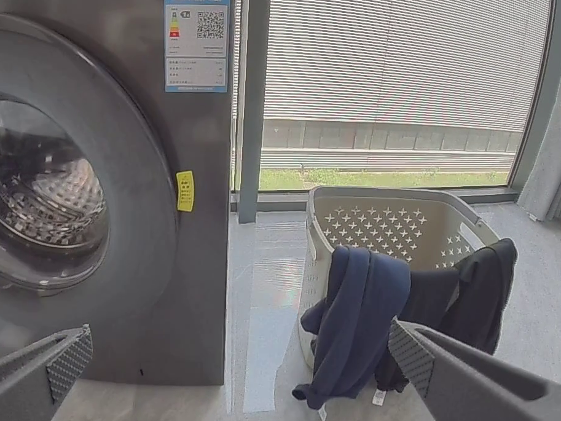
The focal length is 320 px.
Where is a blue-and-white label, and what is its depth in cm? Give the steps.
Location: (195, 9)
Endpoints: (164, 39), (227, 39)
Span in the image = 227 − 164 = 63 px
Real span ≈ 6.4 cm
Depth = focal length × real span / span in the image = 320 × 6.4 / 63 = 32.5 cm
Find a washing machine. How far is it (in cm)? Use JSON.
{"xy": [39, 42], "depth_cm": 26.6}
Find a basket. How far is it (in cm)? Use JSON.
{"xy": [424, 228], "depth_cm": 70.2}
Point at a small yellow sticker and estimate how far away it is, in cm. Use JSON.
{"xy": [182, 176], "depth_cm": 37.3}
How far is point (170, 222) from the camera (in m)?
0.353
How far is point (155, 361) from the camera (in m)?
0.528
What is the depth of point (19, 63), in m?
0.280
